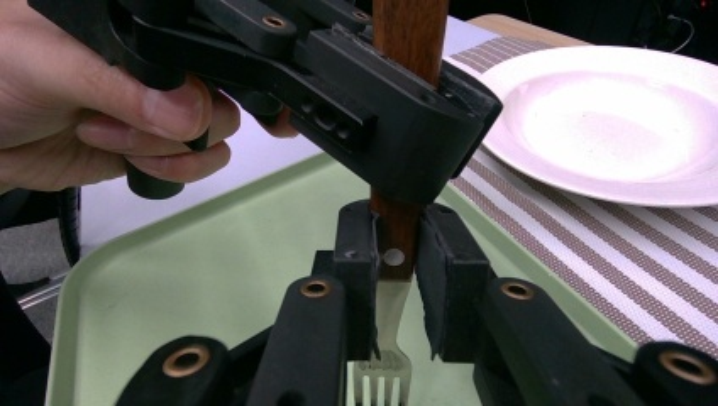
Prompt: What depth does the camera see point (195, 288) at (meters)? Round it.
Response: 0.24 meters

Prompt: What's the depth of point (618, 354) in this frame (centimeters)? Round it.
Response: 18 centimeters

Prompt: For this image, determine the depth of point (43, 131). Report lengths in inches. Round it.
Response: 5 inches

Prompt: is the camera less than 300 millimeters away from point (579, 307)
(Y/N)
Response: Y

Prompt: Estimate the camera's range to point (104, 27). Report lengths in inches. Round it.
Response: 4 inches

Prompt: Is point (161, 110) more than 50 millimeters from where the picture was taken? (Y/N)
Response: Y

